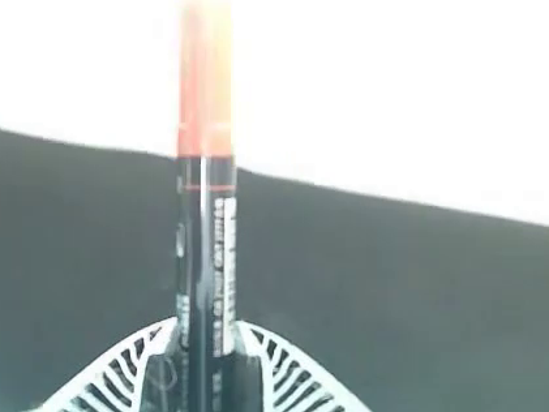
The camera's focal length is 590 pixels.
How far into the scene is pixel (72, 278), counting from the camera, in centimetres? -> 47.5 cm
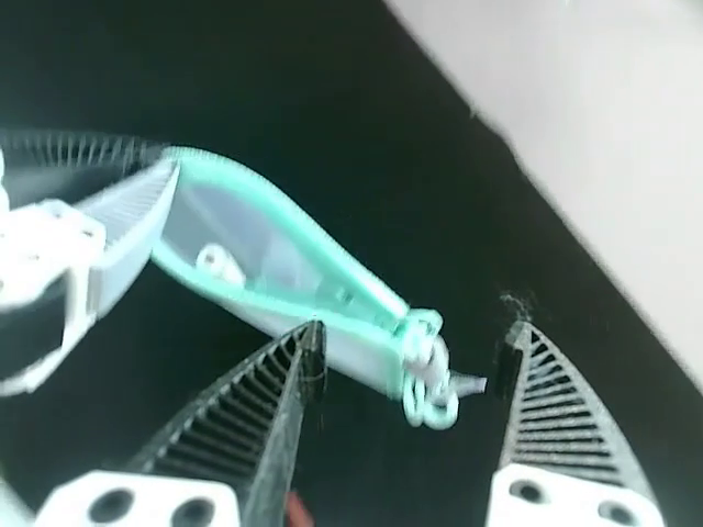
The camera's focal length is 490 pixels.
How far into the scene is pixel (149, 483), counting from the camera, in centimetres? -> 7.6 cm
